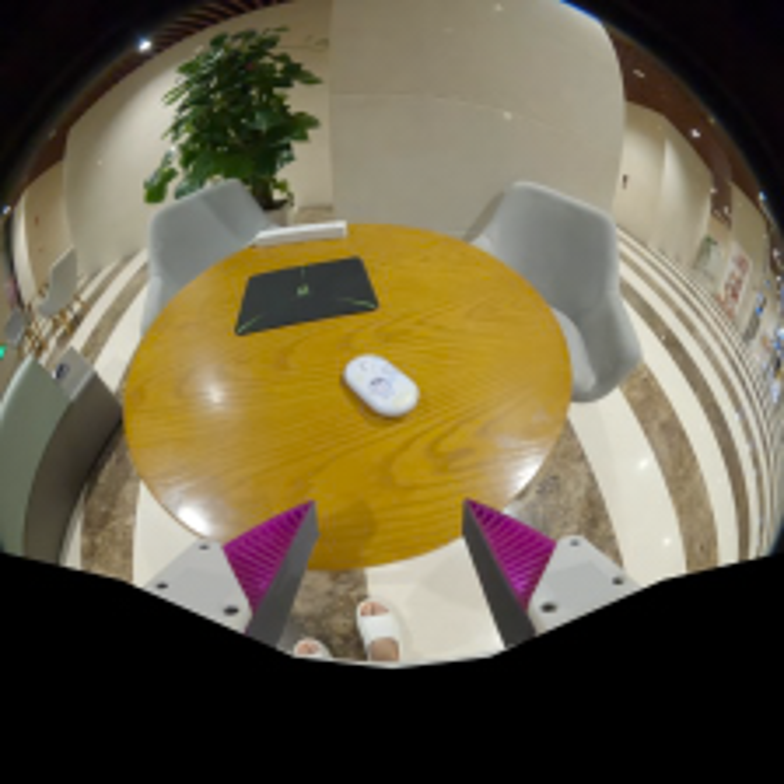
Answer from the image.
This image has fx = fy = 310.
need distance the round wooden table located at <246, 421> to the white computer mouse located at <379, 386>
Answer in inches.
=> 6.9
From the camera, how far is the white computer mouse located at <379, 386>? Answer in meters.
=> 0.363
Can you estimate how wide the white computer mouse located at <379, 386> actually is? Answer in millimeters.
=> 56
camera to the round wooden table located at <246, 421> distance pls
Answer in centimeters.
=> 35.4
